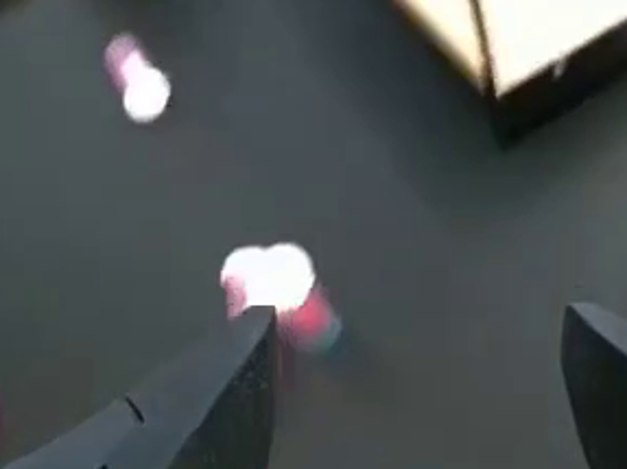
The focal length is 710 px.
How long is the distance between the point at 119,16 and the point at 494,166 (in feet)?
1.083

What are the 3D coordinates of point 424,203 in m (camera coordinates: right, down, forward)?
(0.060, -0.016, 0.375)

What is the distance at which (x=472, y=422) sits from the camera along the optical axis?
0.309m

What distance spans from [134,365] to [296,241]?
0.107m

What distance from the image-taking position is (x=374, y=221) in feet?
1.247

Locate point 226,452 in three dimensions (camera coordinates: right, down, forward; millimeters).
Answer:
(-9, 24, 80)

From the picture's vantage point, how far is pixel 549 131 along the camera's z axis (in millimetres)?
371

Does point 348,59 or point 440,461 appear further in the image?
point 348,59

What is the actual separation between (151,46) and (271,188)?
0.579 ft

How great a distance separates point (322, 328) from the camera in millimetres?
336

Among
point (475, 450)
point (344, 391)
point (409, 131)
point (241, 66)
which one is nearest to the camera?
point (475, 450)

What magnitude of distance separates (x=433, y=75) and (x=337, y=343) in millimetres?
174

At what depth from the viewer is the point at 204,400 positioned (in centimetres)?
7.6

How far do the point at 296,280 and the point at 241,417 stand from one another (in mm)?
219

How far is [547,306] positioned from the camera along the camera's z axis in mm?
324

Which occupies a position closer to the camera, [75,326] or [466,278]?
[466,278]

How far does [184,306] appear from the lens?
39.3 centimetres

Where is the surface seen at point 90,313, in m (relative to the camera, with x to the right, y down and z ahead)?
(-0.124, 0.044, 0.412)

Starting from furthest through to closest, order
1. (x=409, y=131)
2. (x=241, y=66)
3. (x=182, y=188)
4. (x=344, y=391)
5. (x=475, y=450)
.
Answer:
1. (x=241, y=66)
2. (x=182, y=188)
3. (x=409, y=131)
4. (x=344, y=391)
5. (x=475, y=450)

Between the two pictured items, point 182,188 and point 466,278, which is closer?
point 466,278

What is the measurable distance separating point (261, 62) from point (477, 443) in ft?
0.940

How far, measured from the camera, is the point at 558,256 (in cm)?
33.4

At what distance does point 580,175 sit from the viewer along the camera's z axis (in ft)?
1.155
